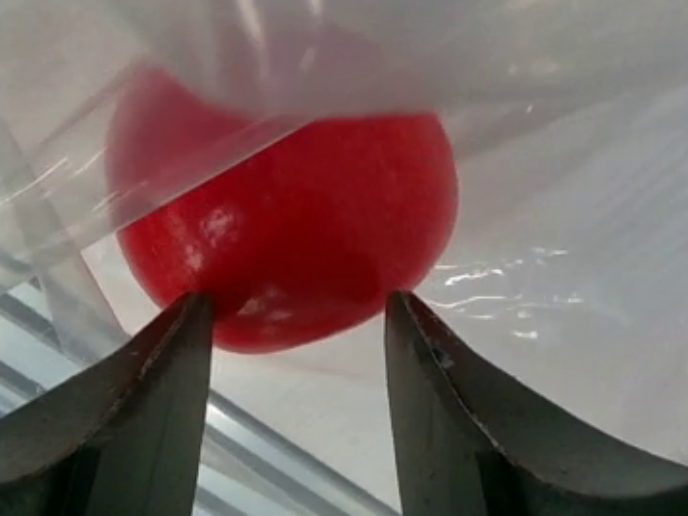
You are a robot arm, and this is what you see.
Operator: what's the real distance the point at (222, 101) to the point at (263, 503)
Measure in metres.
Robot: 0.171 metres.
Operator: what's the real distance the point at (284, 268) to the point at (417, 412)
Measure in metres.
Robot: 0.061 metres.
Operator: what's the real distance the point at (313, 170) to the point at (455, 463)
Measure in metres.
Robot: 0.087 metres.
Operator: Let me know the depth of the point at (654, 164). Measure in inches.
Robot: 8.3 inches.
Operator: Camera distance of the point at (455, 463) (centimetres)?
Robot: 7.9 centimetres.
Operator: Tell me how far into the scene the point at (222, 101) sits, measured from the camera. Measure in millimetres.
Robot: 208 millimetres.
